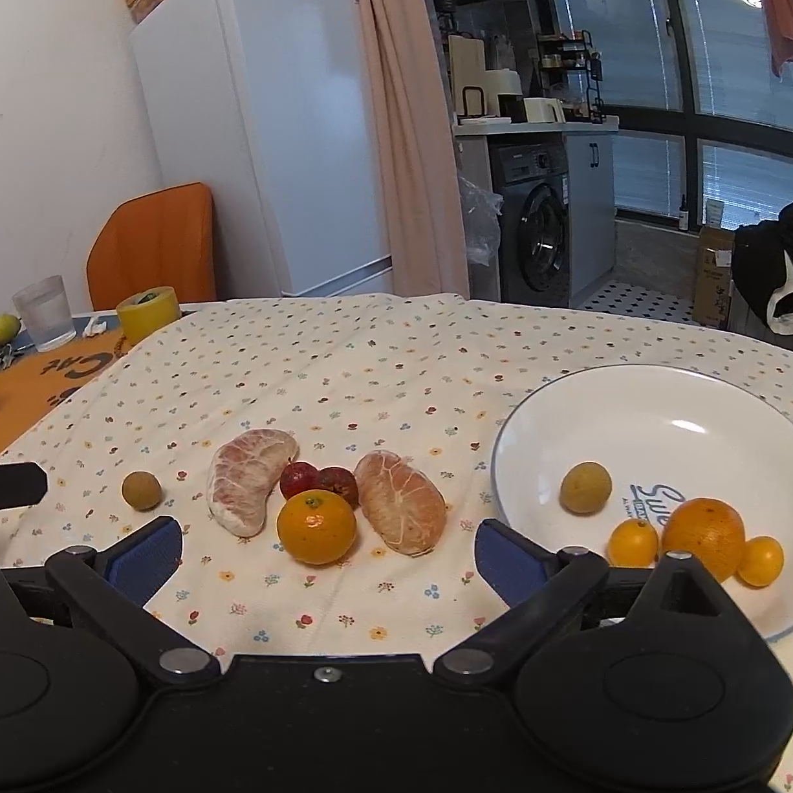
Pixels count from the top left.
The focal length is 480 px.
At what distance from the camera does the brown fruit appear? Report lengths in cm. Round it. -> 21 cm, roughly.
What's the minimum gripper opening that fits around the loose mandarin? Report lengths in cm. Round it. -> Looks like 4 cm.
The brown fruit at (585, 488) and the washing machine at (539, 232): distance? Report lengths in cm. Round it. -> They're about 173 cm apart.
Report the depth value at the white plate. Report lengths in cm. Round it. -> It's about 24 cm away.
